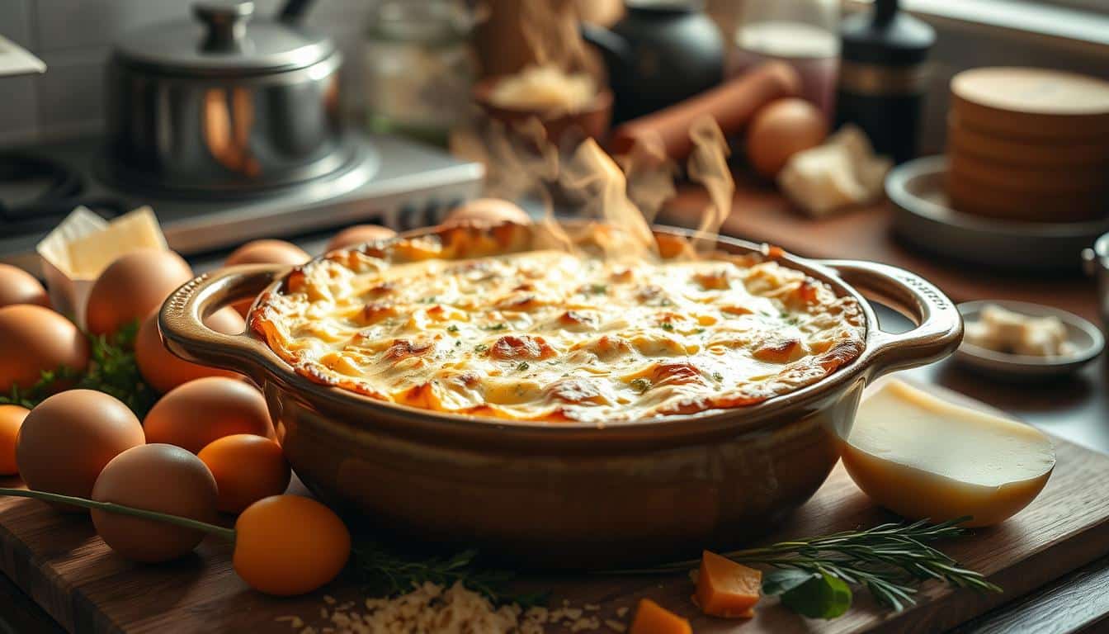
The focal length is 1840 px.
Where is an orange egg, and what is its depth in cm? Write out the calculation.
Position in the image: (208, 413)
Edges: (143, 422), (265, 405)
Span in the image = sqrt((265 - 143)**2 + (422 - 405)**2) = 123 px
Real span ~ 5.7 cm
Depth = focal length * real span / span in the image = 1840 * 5.7 / 123 = 85.3 cm
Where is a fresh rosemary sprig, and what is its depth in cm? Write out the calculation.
Position in the image: (853, 564)
Edges: (616, 571), (999, 588)
Span in the image = sqrt((999 - 616)**2 + (588 - 571)**2) = 383 px
Real span ~ 16.4 cm
Depth = focal length * real span / span in the image = 1840 * 16.4 / 383 = 78.8 cm
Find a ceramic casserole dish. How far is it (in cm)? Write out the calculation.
Position in the image: (570, 457)
Edges: (176, 352), (958, 341)
Span in the image = sqrt((958 - 176)**2 + (352 - 341)**2) = 782 px
Real span ~ 32.4 cm
Depth = focal length * real span / span in the image = 1840 * 32.4 / 782 = 76.2 cm
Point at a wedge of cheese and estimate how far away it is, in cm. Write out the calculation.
Position in the image: (945, 459)
Edges: (847, 438), (1047, 479)
Span in the image = sqrt((1047 - 847)**2 + (479 - 438)**2) = 204 px
Real span ~ 9.3 cm
Depth = focal length * real span / span in the image = 1840 * 9.3 / 204 = 83.9 cm
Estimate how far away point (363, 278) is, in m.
0.92
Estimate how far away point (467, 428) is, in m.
0.73
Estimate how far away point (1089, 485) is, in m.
0.88
